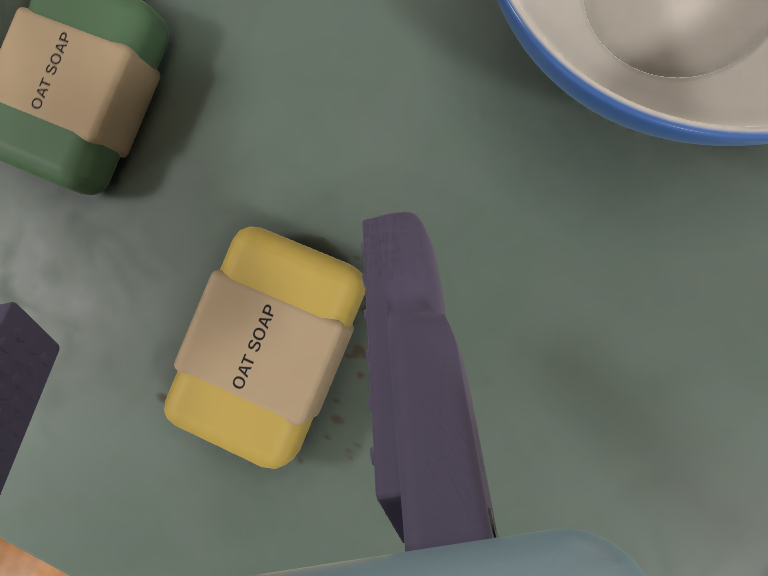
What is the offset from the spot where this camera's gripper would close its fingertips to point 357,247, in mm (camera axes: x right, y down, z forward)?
(-8, -9, 120)

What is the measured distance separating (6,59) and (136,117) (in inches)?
2.00

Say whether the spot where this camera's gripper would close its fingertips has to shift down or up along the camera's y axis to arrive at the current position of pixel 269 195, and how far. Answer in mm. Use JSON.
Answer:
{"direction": "up", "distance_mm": 30}

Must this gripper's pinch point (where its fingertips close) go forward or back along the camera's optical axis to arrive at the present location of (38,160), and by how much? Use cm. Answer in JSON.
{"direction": "forward", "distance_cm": 11.3}

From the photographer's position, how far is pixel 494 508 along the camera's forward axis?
225 millimetres

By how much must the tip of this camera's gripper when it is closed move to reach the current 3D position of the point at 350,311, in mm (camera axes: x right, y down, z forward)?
(-9, 16, 99)

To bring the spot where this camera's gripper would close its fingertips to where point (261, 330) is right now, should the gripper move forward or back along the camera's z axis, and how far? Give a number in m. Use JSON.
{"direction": "forward", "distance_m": 0.096}

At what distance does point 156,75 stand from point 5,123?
0.06 meters

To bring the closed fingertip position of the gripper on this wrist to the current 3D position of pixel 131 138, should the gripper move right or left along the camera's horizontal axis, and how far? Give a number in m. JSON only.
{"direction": "left", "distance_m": 0.102}

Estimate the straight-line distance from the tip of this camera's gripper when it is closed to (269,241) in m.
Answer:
0.11

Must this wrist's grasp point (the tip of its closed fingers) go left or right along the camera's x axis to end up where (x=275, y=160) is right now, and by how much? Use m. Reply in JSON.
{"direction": "left", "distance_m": 0.041}

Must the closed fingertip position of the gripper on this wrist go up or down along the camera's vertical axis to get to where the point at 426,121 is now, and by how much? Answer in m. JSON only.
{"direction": "up", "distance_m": 0.058}

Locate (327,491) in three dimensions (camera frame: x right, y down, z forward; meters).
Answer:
(-0.022, 0.079, 0.234)

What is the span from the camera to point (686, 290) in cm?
22.1

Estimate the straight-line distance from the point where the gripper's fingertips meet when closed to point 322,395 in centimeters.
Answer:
11.8

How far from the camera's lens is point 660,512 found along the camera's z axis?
0.22 meters

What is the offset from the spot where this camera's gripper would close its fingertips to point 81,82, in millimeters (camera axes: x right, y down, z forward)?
(-112, -71, 112)

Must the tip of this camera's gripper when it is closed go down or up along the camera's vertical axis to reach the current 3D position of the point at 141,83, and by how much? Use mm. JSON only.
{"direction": "up", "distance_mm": 75}

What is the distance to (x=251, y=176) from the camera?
0.25 meters

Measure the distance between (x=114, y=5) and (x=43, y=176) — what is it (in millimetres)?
71
